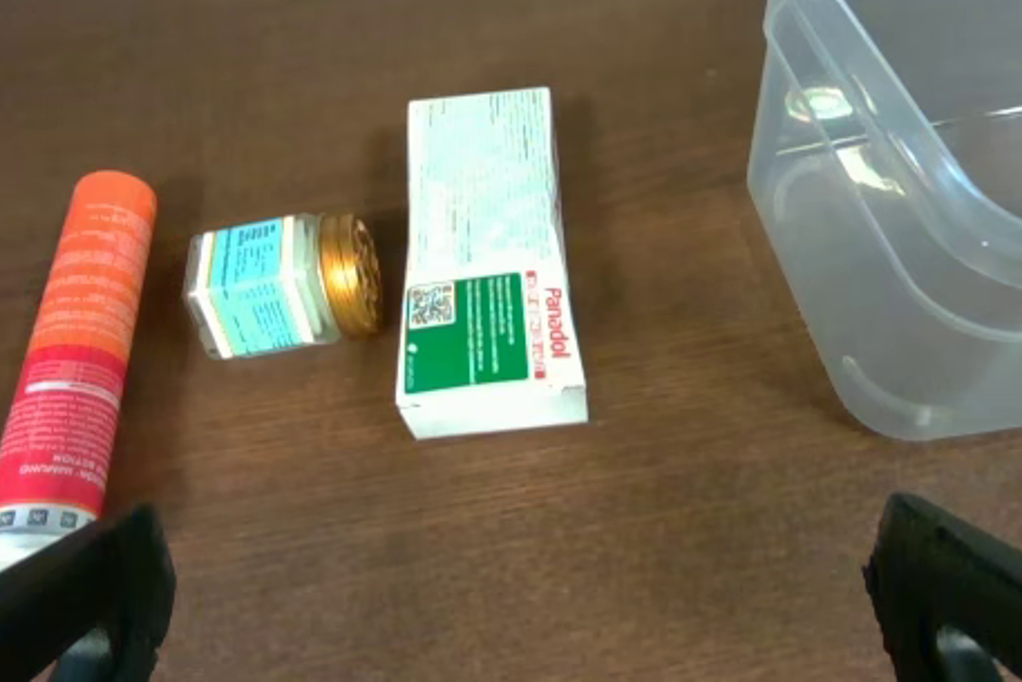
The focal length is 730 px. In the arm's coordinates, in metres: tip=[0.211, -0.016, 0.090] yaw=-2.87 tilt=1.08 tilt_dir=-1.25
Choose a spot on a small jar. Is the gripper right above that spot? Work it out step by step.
Small jar: pixel (285, 276)
Where the gripper would land: (562, 661)
Gap right in the picture ~ -0.077 m
Gap up in the picture ~ 0.097 m
Picture right, in the arm's axes = (cos(yaw), sin(yaw)) = (cos(-2.87), sin(-2.87)) = (-0.963, -0.268)
Picture up, in the arm's axes = (-sin(yaw), cos(yaw)) = (0.268, -0.963)
Move = gap right * picture right + gap up * picture up = -0.077 * (-0.963, -0.268) + 0.097 * (0.268, -0.963) = (0.100, -0.073) m
Goal = tip + move = (0.211, -0.016) + (0.100, -0.073) = (0.311, -0.089) m
Distance to move = sqrt(0.100**2 + (-0.073)**2) = 0.124 m
Lined up (within 0.02 m)? 0.124 >= 0.02, so no
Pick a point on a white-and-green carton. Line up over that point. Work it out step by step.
White-and-green carton: pixel (488, 370)
Where the gripper would land: (562, 661)
Gap right in the picture ~ -0.017 m
Gap up in the picture ~ 0.068 m
Picture right, in the arm's axes = (cos(yaw), sin(yaw)) = (cos(-2.87), sin(-2.87)) = (-0.963, -0.268)
Picture up, in the arm's axes = (-sin(yaw), cos(yaw)) = (0.268, -0.963)
Move = gap right * picture right + gap up * picture up = -0.017 * (-0.963, -0.268) + 0.068 * (0.268, -0.963) = (0.035, -0.061) m
Goal = tip + move = (0.211, -0.016) + (0.035, -0.061) = (0.246, -0.077) m
Distance to move = sqrt(0.035**2 + (-0.061)**2) = 0.070 m
Lined up to begin with (within 0.02 m)? 0.070 >= 0.02, so no
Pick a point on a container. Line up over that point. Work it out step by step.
Container: pixel (57, 446)
Where the gripper would land: (562, 661)
Gap right in the picture ~ -0.136 m
Gap up in the picture ~ 0.050 m
Picture right, in the arm's axes = (cos(yaw), sin(yaw)) = (cos(-2.87), sin(-2.87)) = (-0.963, -0.268)
Picture up, in the arm's axes = (-sin(yaw), cos(yaw)) = (0.268, -0.963)
Move = gap right * picture right + gap up * picture up = -0.136 * (-0.963, -0.268) + 0.050 * (0.268, -0.963) = (0.144, -0.012) m
Goal = tip + move = (0.211, -0.016) + (0.144, -0.012) = (0.355, -0.028) m
Distance to move = sqrt(0.144**2 + (-0.012)**2) = 0.144 m
Lined up to begin with (within 0.02 m)? 0.144 >= 0.02, so no
